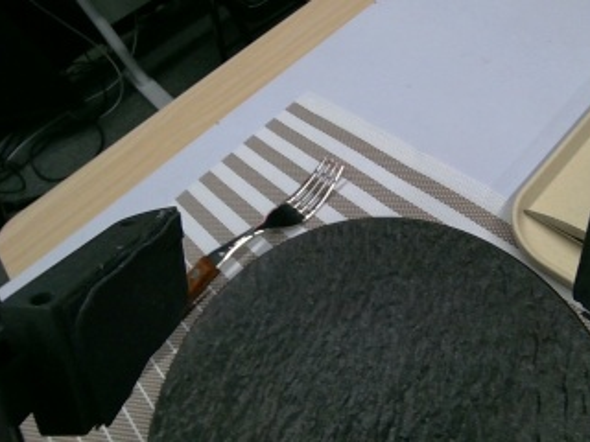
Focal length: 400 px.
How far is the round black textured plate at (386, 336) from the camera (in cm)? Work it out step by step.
Physical size ≈ 19.0 cm
Edge pixels: (194, 329), (583, 329)
Size in the image = 583 − 194 = 389 px
Depth = focal length × physical size / size in the image = 400 × 19.0 / 389 = 19.5 cm
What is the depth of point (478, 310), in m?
0.198
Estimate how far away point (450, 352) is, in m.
0.193
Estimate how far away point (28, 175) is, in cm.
135.0
